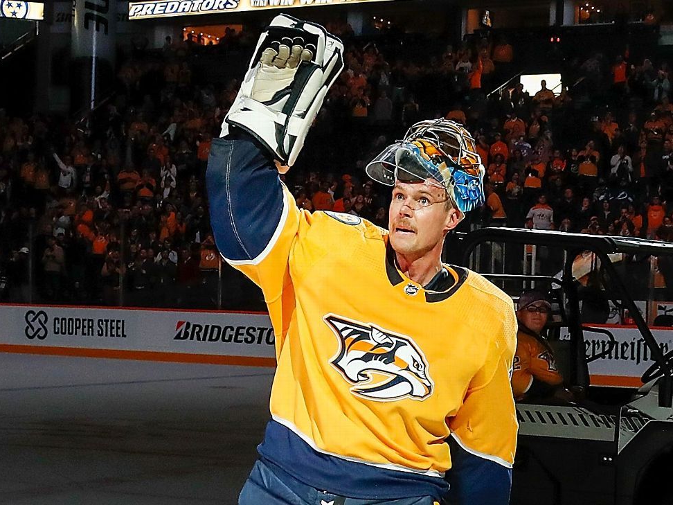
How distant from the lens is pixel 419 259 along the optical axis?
2508 millimetres

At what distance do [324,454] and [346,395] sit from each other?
13cm

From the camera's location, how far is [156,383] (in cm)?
1357

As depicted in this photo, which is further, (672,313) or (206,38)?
(206,38)

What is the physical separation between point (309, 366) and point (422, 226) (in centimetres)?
37

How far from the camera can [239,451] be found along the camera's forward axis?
29.2 feet

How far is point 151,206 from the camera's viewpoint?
62.5ft

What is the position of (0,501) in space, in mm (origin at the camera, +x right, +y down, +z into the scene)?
(-1885, 1398, 6857)

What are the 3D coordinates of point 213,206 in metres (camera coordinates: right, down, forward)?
(-0.24, -0.09, 2.40)

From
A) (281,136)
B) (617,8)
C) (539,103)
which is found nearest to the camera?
(281,136)

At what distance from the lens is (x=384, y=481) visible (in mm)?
2444

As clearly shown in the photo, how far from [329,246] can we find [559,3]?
27.1 metres

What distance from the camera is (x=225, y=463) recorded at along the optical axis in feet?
27.3

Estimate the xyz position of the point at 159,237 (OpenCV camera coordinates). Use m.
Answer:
(-2.63, -0.23, 18.12)

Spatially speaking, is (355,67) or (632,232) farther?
(355,67)

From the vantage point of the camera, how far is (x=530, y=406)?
5.67 metres

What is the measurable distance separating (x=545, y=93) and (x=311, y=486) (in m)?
17.7

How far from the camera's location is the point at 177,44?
26036 millimetres

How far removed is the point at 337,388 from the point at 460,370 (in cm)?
25

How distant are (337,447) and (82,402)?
380 inches

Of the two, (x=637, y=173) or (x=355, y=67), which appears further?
(x=355, y=67)

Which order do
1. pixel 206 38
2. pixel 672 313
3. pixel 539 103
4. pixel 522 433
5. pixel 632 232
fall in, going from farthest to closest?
pixel 206 38, pixel 539 103, pixel 632 232, pixel 672 313, pixel 522 433

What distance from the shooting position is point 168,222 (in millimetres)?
18448
